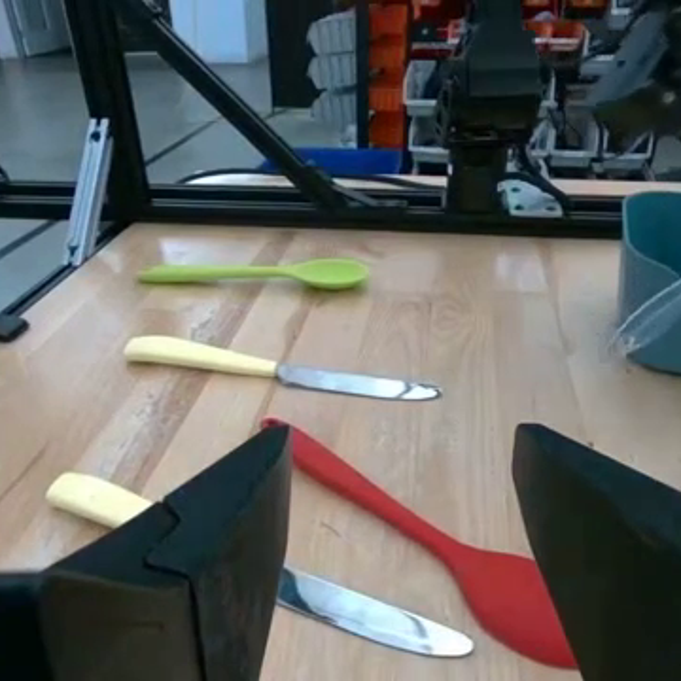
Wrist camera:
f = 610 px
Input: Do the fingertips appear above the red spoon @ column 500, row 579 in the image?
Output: Yes.
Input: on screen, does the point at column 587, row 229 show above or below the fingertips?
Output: In the shot, the point at column 587, row 229 is above the fingertips.
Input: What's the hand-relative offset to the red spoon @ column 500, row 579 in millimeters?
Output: Roughly 59 mm to the right, 136 mm down and 117 mm forward.
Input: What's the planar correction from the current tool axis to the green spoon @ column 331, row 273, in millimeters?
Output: The sideways and vertical offset from the gripper's axis to the green spoon @ column 331, row 273 is 19 mm to the left and 72 mm down.
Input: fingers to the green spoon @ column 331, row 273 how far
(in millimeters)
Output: It measures 408 mm.
